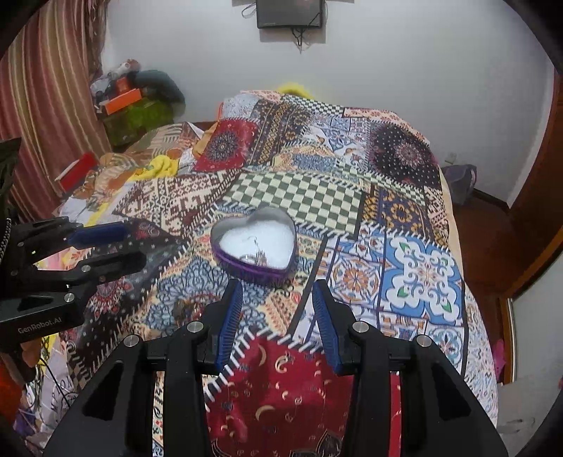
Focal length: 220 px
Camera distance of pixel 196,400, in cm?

around 4.4 centimeters

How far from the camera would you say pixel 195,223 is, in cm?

around 31.3 centimeters

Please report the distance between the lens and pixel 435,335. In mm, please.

around 176 millimeters

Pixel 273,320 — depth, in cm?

around 19.5 centimeters

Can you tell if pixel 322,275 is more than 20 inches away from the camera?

no

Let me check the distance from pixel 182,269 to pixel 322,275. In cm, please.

around 16.5 centimeters

